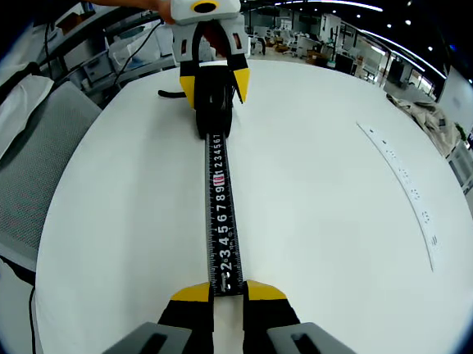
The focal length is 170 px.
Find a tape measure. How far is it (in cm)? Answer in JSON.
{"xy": [225, 278], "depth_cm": 11.5}
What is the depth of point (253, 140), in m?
0.209
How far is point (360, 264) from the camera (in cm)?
12.3
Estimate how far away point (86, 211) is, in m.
0.165
